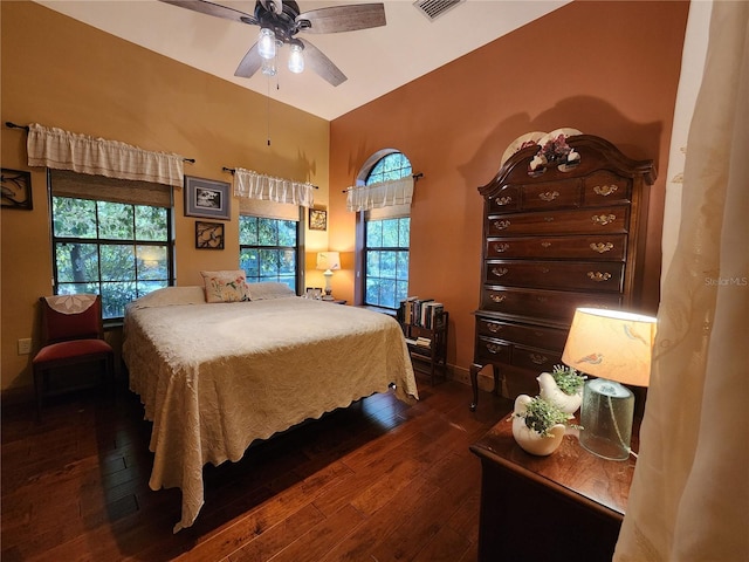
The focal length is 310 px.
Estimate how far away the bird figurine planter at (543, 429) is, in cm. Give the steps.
Endpoints: (539, 397), (539, 456)
Real size ≈ 18.8 cm
Apparent size = 456 - 397 = 59 px
Distance = focal length · real size / apparent size = 310 · 18.8 / 59 = 98.8 cm
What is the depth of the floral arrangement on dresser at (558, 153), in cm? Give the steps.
Endpoints: (530, 161), (580, 161)
Real size ≈ 32.7 cm
Apparent size = 580 - 530 = 50 px
Distance = focal length · real size / apparent size = 310 · 32.7 / 50 = 202.7 cm
